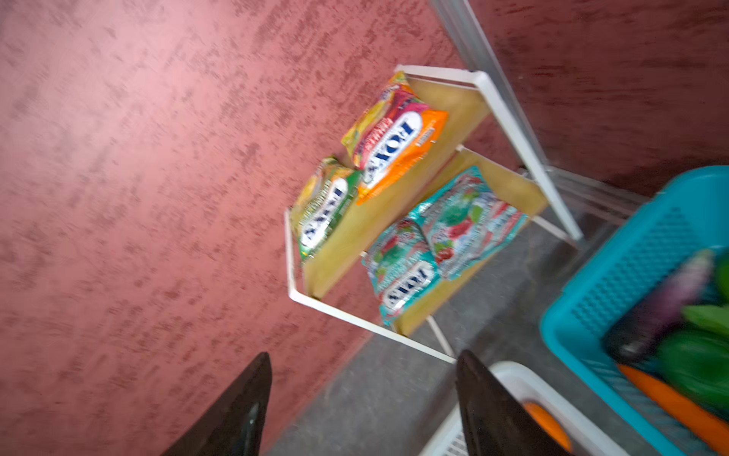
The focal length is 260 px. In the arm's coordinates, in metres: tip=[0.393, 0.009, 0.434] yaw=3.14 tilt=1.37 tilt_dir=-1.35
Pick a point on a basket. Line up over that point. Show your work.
Basket: at (603, 281)
Going straight down, the gripper lands at: (596, 448)
Error right in the image: about 0.088 m
Error up in the image: about 0.142 m
Image right, in the arm's axes = (cos(yaw), sin(yaw)) = (cos(3.14), sin(3.14)) = (-1.000, 0.002)
Image up, in the arm's axes = (-sin(yaw), cos(yaw)) = (-0.002, -1.000)
Move = error right * image right + error up * image up = 0.088 * (-1.000, 0.002) + 0.142 * (-0.002, -1.000) = (-0.088, -0.142) m
Target = tip + move = (0.393, 0.009) + (-0.088, -0.142) = (0.305, -0.133) m
Length of the move = sqrt((-0.088)^2 + (-0.142)^2) = 0.167 m
Lined up before moving (within 0.02 m)? 0.167 >= 0.02, so no
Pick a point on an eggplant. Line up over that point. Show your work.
Eggplant: at (631, 339)
Going straight down, the gripper lands at: (596, 448)
Error right in the image: about 0.076 m
Error up in the image: about 0.092 m
Image right, in the arm's axes = (cos(yaw), sin(yaw)) = (cos(3.14), sin(3.14)) = (-1.000, 0.002)
Image up, in the arm's axes = (-sin(yaw), cos(yaw)) = (-0.002, -1.000)
Move = error right * image right + error up * image up = 0.076 * (-1.000, 0.002) + 0.092 * (-0.002, -1.000) = (-0.076, -0.092) m
Target = tip + move = (0.393, 0.009) + (-0.076, -0.092) = (0.317, -0.083) m
Length of the move = sqrt((-0.076)^2 + (-0.092)^2) = 0.119 m
Lined up before moving (within 0.02 m)? 0.119 >= 0.02, so no
